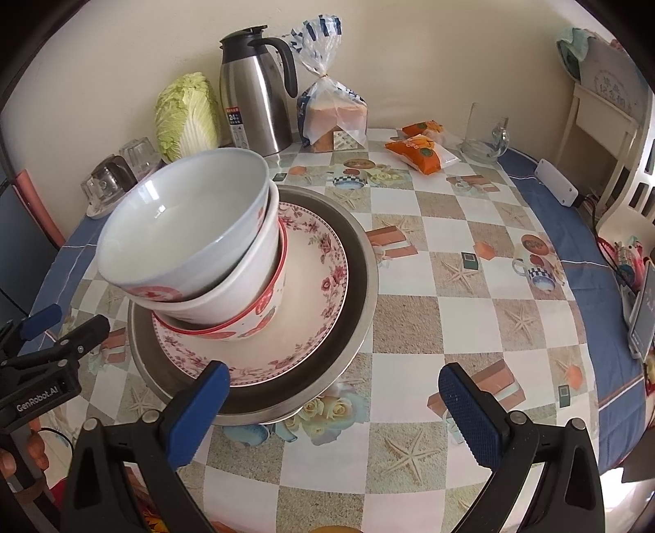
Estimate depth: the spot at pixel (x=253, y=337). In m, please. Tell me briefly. Roughly 0.20 m from the viewpoint.
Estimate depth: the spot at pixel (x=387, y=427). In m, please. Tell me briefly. Roughly 0.18 m from the viewpoint.
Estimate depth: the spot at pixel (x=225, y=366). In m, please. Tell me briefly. Roughly 0.10 m from the viewpoint.
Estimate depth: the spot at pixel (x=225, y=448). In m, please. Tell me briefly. Roughly 0.17 m from the viewpoint.
